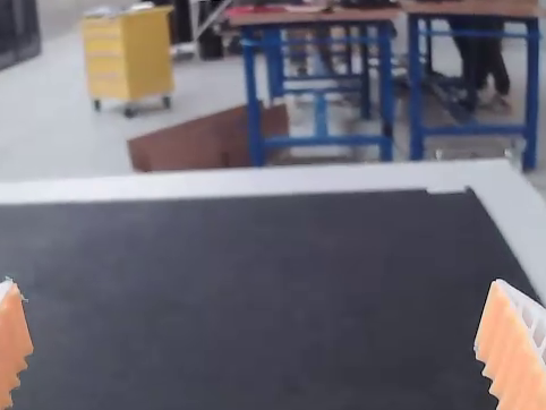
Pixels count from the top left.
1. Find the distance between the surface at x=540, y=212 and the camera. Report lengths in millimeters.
I'd estimate 867 mm.
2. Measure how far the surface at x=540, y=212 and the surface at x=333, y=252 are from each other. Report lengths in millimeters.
It comes to 345 mm.
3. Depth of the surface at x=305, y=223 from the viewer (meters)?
The depth is 0.878 m.
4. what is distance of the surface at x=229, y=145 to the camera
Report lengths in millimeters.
The camera is 3488 mm from the surface at x=229, y=145.
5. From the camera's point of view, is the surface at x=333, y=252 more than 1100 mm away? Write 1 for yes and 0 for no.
0
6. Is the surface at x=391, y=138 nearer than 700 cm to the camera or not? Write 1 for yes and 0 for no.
1
